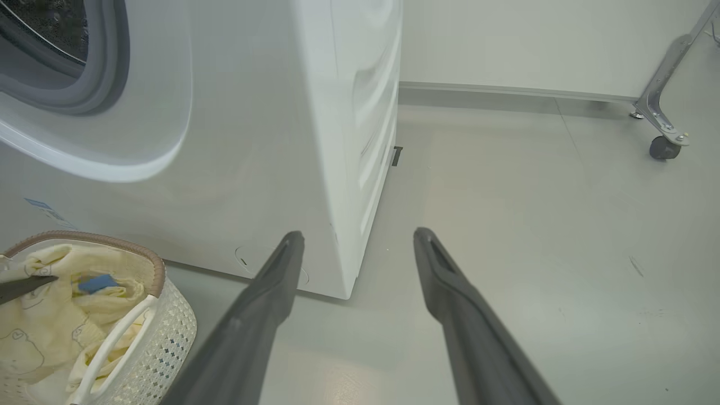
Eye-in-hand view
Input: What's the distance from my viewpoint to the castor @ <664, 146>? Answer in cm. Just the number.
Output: 59.8
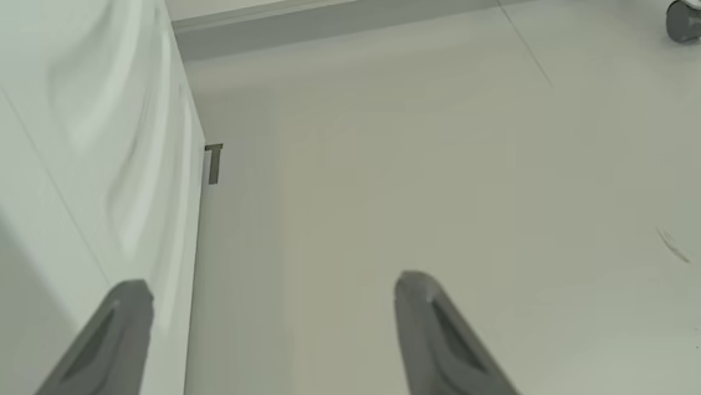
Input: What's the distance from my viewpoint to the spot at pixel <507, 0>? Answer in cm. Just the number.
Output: 94.7
